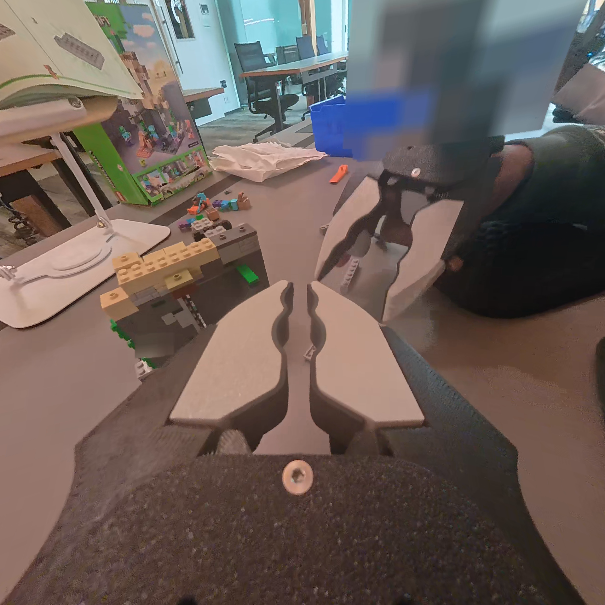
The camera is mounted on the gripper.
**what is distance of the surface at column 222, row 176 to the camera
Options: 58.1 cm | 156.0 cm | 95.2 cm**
58.1 cm

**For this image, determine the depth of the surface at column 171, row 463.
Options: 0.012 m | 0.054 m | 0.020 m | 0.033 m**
0.054 m

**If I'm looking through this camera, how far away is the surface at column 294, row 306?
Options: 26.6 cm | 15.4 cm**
26.6 cm

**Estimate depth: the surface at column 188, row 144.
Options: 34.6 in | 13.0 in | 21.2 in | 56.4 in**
21.2 in

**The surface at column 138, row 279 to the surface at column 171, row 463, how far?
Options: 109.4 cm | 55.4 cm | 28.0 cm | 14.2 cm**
14.2 cm

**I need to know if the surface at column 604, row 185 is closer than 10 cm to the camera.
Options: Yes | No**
No

